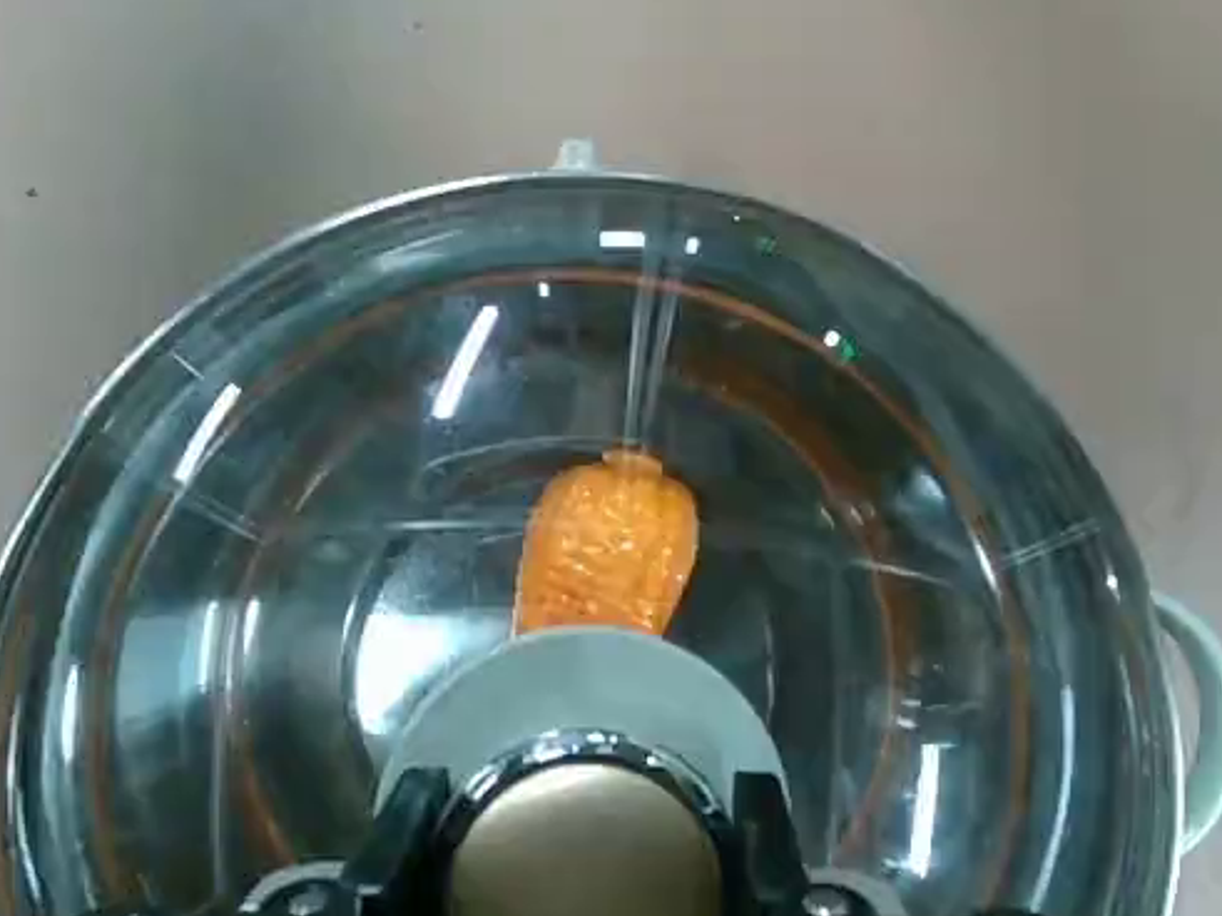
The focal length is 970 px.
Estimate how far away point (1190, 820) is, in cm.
24.2
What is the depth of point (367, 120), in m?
0.324
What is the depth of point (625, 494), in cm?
25.5
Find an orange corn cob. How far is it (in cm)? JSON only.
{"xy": [606, 551], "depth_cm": 25.2}
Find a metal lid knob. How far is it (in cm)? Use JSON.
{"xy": [586, 892], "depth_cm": 13.3}
